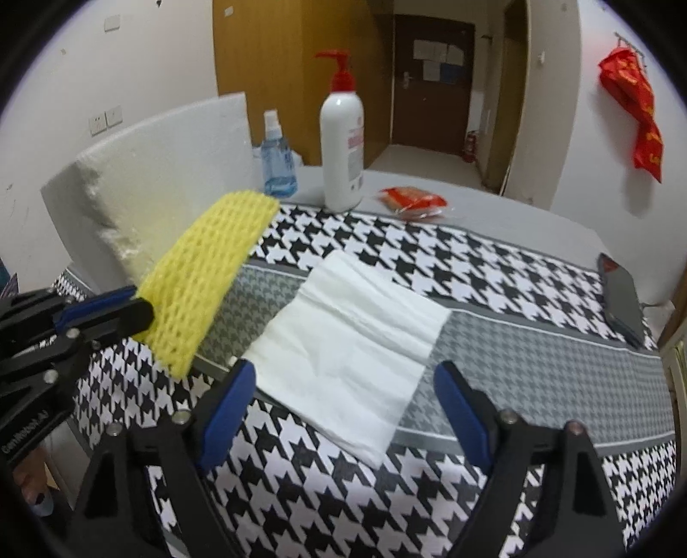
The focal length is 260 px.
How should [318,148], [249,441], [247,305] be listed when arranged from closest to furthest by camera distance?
[249,441], [247,305], [318,148]

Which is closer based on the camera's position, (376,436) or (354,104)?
(376,436)

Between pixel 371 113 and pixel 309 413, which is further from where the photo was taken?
pixel 371 113

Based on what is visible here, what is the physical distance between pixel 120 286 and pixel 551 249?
17.97 inches

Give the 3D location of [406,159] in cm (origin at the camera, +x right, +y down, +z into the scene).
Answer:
(73.2, -155.9, 275.7)

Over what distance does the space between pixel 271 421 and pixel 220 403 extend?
0.077 meters

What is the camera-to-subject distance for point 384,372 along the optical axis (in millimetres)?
161

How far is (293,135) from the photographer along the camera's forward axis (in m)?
1.218

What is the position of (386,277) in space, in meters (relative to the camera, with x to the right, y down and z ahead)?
(0.037, -0.013, 0.229)

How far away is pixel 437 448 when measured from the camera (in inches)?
4.98

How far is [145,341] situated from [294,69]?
1405mm

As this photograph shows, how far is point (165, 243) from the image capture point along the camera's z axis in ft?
0.500

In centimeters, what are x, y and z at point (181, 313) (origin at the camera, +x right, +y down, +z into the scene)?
(-8.2, 1.1, 11.4)

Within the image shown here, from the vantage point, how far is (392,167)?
254.0cm

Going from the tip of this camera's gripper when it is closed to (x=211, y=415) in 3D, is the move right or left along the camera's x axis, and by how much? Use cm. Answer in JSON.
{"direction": "left", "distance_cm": 4.3}

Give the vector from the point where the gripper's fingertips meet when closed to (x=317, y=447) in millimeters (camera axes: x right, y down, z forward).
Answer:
(-16, 52, 1)

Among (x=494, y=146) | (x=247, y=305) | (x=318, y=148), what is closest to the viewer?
(x=247, y=305)

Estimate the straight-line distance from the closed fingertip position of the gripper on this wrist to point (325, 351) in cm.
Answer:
4.5

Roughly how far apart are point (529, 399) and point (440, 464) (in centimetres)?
8.1

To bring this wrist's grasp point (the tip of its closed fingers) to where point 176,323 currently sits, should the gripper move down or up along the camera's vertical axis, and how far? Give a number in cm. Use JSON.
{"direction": "up", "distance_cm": 2.0}

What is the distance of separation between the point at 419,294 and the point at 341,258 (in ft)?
0.246

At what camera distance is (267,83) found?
3.332 feet

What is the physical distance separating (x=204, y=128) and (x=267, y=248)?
14.1 centimetres

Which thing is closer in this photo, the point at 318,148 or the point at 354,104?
the point at 354,104

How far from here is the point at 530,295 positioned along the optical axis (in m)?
0.209

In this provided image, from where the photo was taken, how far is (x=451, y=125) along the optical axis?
2792mm

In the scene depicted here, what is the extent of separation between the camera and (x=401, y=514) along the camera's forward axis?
0.327 ft
